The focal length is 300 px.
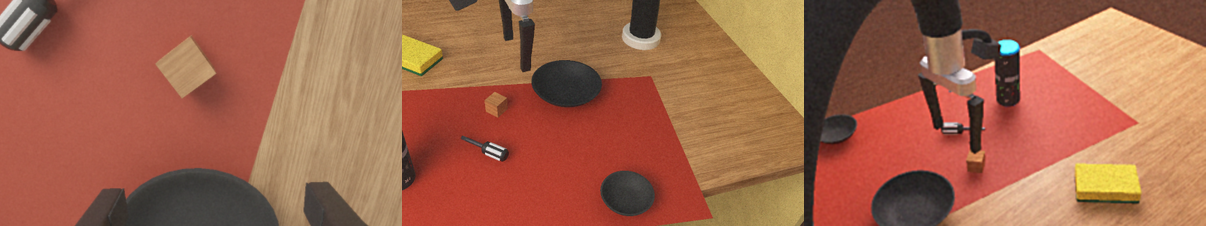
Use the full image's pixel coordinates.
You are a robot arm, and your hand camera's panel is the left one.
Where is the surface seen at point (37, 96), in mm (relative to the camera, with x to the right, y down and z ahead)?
(-125, -13, 230)

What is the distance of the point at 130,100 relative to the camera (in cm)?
23.1

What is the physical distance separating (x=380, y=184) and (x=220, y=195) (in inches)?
5.52

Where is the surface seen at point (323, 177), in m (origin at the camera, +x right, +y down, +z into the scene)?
(0.105, 0.055, 0.252)

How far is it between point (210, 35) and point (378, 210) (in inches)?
8.44

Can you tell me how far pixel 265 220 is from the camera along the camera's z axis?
242 millimetres

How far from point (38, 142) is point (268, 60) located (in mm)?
193

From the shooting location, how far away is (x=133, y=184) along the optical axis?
0.253 m

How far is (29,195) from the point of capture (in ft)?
0.838

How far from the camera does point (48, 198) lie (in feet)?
0.841

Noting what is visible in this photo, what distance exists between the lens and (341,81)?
22.8cm

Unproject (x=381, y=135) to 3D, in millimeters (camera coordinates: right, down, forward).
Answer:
(148, 19, 241)

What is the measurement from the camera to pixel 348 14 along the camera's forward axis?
0.214 metres

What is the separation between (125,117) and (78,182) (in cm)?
7.4

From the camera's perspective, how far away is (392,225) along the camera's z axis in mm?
267

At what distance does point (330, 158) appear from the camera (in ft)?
0.810
